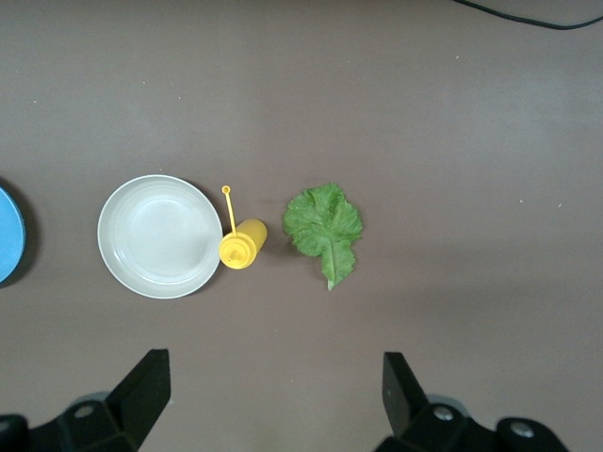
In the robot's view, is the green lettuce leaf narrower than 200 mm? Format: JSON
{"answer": true}
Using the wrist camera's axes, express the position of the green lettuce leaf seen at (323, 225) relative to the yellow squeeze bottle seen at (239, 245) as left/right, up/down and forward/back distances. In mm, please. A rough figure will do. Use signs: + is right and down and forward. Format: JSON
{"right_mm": 108, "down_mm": -25, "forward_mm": 130}
